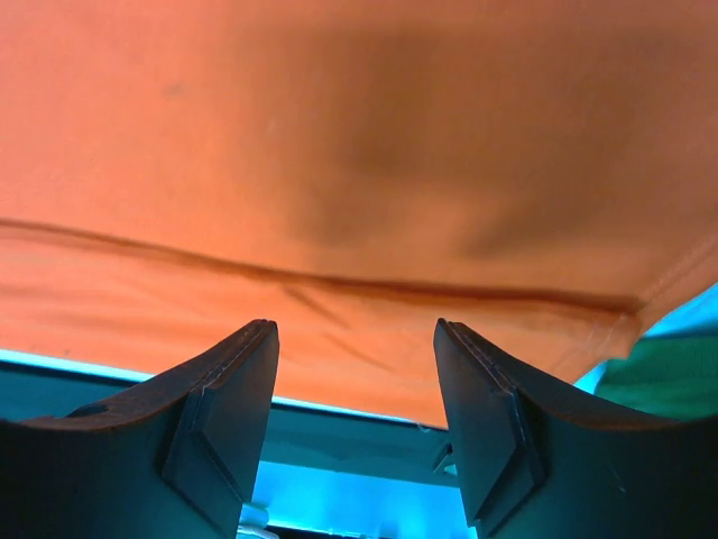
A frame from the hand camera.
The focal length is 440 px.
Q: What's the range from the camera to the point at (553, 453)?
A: about 7 cm
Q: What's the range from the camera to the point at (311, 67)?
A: about 11 cm
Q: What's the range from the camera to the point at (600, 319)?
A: about 18 cm
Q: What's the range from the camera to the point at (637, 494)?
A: about 5 cm
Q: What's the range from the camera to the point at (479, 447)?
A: about 10 cm
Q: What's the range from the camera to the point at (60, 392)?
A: about 34 cm
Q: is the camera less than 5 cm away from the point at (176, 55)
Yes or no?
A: no
